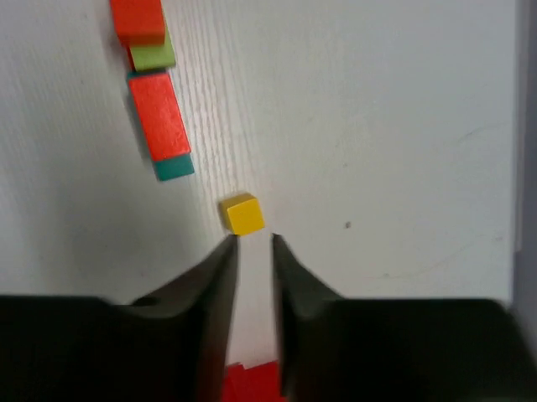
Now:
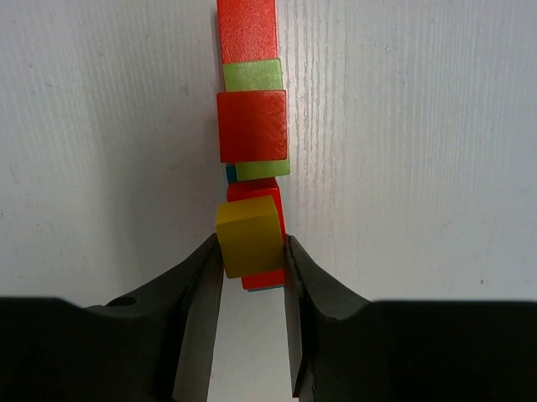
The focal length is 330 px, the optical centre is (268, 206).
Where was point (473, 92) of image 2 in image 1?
[307, 17]
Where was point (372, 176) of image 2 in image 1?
[247, 82]
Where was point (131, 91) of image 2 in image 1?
[34, 14]
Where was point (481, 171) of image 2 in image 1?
[325, 76]
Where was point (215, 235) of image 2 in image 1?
on the gripper
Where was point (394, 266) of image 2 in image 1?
[277, 156]
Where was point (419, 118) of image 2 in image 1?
[273, 36]
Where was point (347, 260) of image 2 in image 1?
[240, 153]
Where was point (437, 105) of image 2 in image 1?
[284, 26]
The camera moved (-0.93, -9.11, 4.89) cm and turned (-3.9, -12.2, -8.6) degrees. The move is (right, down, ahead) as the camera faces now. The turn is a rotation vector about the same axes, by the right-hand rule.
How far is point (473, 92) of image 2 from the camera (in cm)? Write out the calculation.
Same point in image 1: (307, 17)
Lens distortion: small
With the camera's turn undone = (307, 17) rotated by (3.9, 12.2, 8.6) degrees = (418, -12)
Disparity in y = -12 - 92 = -104 px
Pixels from centre = -12 - 206 = -218 px
Depth = (focal length × move down - pixels from centre × move ahead) / disparity = (330 × (-9.11) - (-218) × 4.89) / (-104) = (-3006.3 - (-1066.02)) / (-104) = -1940.28 / (-104) = 18.7 cm
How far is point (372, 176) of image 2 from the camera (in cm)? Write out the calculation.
Same point in image 1: (247, 82)
Lens distortion: small
With the camera's turn undone = (247, 82) rotated by (3.9, 12.2, 8.6) degrees = (339, 57)
Disparity in y = 57 - 176 = -119 px
Pixels from centre = 57 - 206 = -149 px
Depth = (focal length × move down - pixels from centre × move ahead) / disparity = (330 × (-9.11) - (-149) × 4.89) / (-119) = (-3006.3 - (-728.61)) / (-119) = -2277.69 / (-119) = 19.1 cm
